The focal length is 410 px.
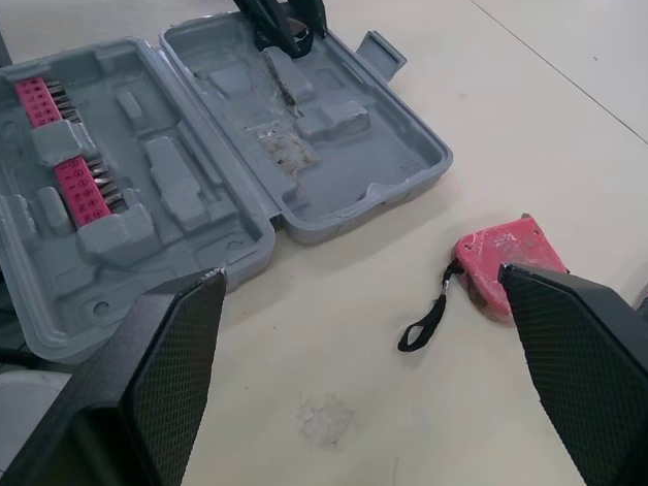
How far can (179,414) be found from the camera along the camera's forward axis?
0.234 ft

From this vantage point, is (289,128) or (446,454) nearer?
(446,454)

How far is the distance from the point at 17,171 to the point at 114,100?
74 millimetres

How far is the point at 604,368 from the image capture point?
0.216 ft

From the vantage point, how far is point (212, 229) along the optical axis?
0.22 meters

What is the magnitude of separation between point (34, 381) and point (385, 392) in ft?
0.53

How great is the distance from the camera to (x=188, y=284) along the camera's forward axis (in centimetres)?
8.3

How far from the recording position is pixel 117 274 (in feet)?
0.68

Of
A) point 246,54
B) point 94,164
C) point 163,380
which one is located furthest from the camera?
point 246,54

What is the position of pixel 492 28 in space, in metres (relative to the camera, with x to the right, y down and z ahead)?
(0.155, -0.197, 0.373)

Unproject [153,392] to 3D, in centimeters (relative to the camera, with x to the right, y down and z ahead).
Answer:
(-2.6, 2.3, 6.3)

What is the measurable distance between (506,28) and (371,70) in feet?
0.59

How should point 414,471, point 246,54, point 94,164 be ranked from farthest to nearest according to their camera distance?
point 246,54
point 94,164
point 414,471

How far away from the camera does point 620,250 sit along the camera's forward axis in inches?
10.19

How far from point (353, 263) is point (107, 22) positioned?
0.916 ft

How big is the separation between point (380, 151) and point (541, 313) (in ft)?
0.65

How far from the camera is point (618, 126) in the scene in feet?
1.05

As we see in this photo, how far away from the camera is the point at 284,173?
9.27 inches

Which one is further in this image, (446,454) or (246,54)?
(246,54)

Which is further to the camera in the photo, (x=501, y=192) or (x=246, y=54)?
(x=246, y=54)

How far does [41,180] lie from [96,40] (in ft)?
0.47

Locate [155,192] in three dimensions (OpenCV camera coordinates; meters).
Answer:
(-0.095, -0.029, 0.232)

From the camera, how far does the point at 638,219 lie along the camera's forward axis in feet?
0.90
